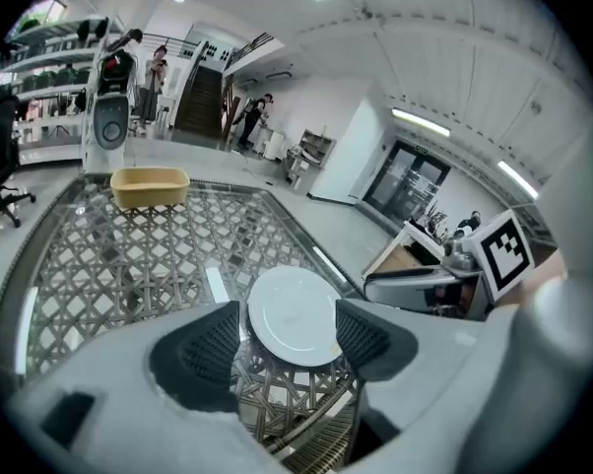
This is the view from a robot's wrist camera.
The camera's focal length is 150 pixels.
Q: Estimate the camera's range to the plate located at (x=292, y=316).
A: 208mm
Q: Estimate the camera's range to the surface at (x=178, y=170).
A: 289mm
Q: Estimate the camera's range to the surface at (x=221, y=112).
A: 3531mm
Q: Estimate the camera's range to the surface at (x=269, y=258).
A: 295mm
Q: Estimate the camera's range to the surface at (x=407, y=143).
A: 3573mm
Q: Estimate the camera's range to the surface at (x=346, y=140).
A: 2643mm
